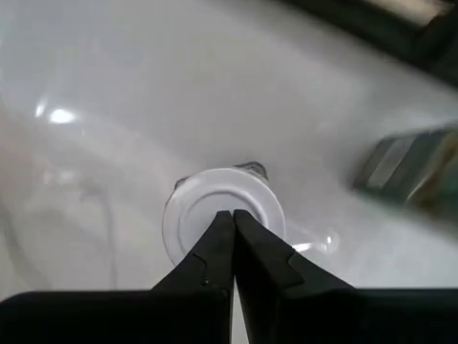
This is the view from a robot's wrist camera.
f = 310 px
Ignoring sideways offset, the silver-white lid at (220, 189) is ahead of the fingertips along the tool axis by 9 millimetres.
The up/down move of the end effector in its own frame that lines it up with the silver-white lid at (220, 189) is 10 millimetres up.
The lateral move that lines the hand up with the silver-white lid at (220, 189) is 6 millimetres to the left.
